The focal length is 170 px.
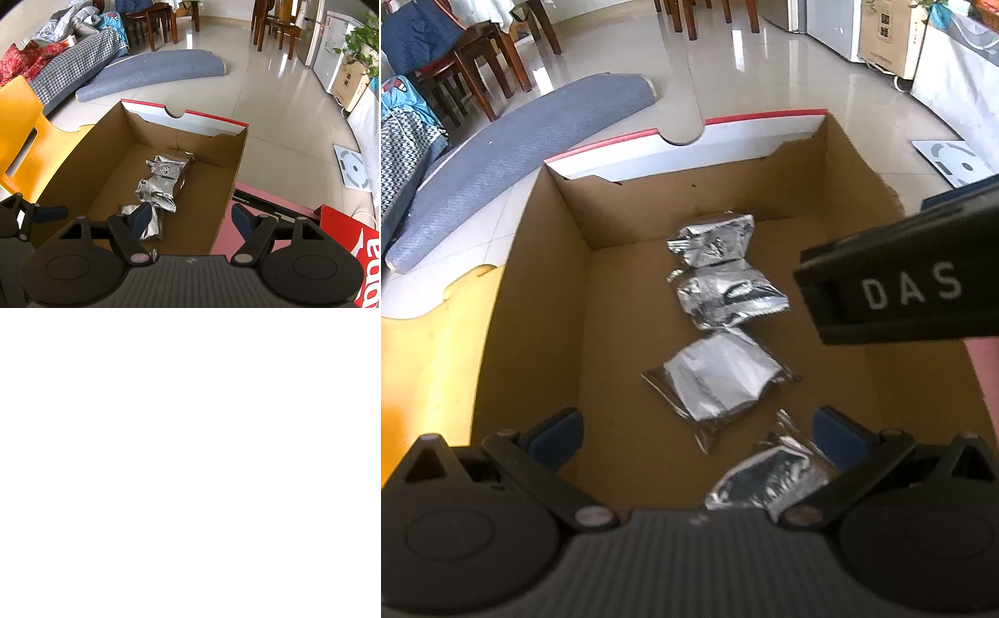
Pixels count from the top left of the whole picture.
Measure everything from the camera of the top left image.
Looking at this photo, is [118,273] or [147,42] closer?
[118,273]

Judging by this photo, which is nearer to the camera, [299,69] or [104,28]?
[104,28]

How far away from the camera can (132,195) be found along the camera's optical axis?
30.8cm

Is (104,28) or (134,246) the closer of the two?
(134,246)

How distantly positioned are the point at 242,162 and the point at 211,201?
41.9 centimetres

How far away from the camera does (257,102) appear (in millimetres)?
910

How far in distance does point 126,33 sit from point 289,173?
1669 millimetres

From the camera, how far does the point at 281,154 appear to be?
689mm

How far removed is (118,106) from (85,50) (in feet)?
3.760

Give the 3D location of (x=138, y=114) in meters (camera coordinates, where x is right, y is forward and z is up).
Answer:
(-0.097, 0.305, 0.091)

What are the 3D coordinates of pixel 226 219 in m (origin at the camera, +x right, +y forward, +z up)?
(0.059, 0.279, -0.091)

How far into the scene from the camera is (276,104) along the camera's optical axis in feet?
2.983

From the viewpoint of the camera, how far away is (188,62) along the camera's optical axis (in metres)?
1.020

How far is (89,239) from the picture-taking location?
0.062 meters

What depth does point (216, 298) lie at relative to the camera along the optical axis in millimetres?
38

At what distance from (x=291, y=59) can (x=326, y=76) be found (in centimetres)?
59.3

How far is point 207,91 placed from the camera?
965 mm
